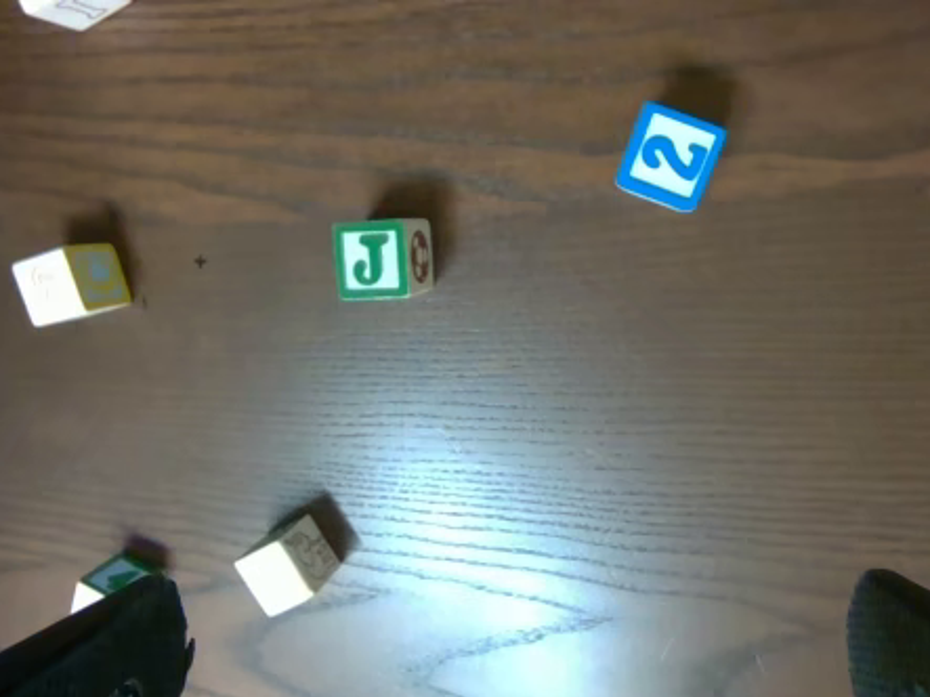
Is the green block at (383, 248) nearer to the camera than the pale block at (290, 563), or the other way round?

the green block

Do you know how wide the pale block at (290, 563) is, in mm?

38mm

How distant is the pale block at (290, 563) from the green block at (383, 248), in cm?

14.8cm

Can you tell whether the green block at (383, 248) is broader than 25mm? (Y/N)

Y

